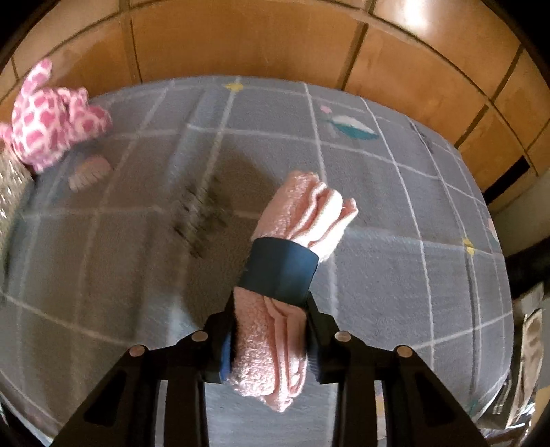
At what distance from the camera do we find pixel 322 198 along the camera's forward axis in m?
0.112

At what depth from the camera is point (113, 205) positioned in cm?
14.9

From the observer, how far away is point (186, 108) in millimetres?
211

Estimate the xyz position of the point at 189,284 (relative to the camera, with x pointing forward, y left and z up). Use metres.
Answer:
(0.134, 0.055, -0.030)

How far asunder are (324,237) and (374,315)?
84 mm

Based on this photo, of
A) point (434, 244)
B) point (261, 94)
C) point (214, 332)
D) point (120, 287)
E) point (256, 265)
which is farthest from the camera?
point (261, 94)

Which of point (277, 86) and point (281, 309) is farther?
point (277, 86)

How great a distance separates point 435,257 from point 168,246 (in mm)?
251

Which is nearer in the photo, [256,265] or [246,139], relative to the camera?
[256,265]

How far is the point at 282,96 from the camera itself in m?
0.244

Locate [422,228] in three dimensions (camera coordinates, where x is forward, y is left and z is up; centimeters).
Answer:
(18.5, -16.4, 1.3)

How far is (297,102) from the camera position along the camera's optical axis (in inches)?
9.53

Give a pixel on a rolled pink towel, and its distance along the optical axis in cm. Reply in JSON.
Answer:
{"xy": [303, 210], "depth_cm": 11.0}

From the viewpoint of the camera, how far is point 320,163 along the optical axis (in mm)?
198

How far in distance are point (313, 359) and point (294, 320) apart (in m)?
0.020

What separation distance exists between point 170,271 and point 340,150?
0.678 ft

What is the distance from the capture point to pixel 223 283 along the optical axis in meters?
0.138

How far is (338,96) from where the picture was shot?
0.273 m
